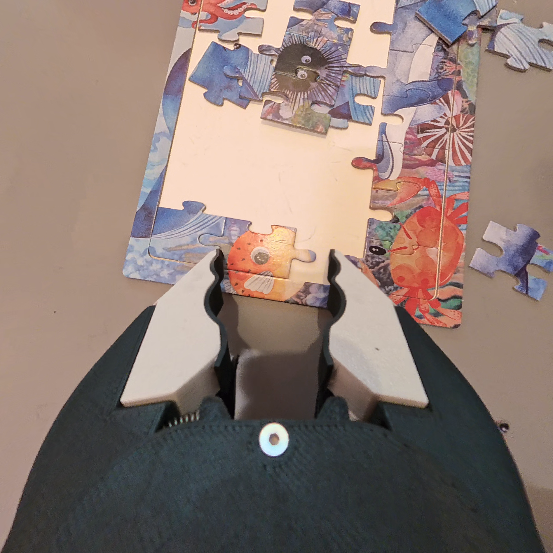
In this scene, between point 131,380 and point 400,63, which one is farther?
point 400,63

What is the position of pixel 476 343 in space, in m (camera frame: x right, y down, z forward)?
(0.123, 0.041, 0.145)

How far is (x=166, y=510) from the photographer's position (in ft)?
0.132

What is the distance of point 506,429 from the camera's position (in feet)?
0.454

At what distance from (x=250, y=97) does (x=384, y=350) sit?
0.182 metres

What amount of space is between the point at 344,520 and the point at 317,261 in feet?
0.408

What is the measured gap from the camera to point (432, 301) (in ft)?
0.485

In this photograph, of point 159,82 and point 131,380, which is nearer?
point 131,380

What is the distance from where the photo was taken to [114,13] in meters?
0.174

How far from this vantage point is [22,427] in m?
0.143

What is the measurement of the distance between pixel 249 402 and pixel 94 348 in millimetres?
103

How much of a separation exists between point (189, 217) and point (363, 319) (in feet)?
0.416

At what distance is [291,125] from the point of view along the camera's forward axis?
0.532ft

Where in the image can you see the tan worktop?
[71, 148]

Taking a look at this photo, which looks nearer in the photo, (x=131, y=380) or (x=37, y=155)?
(x=131, y=380)

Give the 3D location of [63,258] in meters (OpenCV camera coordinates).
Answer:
(-0.141, -0.012, 0.155)

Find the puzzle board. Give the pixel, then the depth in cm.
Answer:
[153, 166], 16.1 cm

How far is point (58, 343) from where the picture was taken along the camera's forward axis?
149mm

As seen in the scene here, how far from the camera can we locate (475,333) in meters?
0.146
